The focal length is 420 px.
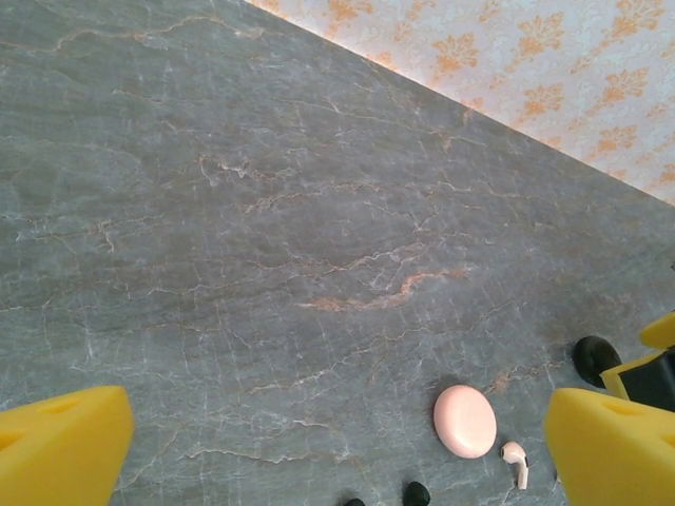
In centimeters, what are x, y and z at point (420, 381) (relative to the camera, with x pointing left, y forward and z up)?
(-6.6, 31.3, -9.6)

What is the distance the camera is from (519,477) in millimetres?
306

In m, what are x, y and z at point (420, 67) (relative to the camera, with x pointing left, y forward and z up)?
(-0.108, 0.506, 0.228)

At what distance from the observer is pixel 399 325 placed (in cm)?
32.8

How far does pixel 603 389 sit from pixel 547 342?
7.0cm

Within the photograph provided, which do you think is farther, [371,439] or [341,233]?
[341,233]

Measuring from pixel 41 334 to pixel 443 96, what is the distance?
0.474 metres

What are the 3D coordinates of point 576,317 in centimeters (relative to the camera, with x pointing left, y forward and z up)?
(-25.3, 42.7, -6.6)

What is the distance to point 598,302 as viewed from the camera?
45.6 cm

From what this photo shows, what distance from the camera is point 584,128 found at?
573 millimetres

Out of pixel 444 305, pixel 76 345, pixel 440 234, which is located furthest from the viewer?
pixel 440 234

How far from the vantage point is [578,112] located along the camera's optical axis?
21.72 inches

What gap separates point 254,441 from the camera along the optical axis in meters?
0.246

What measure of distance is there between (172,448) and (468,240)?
311 mm

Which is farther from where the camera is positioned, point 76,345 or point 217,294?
point 217,294

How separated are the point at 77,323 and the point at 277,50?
0.315 meters

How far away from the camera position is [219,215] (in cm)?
30.3

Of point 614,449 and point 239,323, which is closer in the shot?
point 614,449

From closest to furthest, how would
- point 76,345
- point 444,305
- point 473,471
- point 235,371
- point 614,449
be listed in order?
1. point 614,449
2. point 76,345
3. point 235,371
4. point 473,471
5. point 444,305

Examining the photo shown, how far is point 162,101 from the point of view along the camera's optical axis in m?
0.326

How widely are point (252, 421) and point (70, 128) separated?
0.232 metres

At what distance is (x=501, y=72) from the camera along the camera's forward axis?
50.7cm

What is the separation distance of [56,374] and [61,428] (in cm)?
17.9
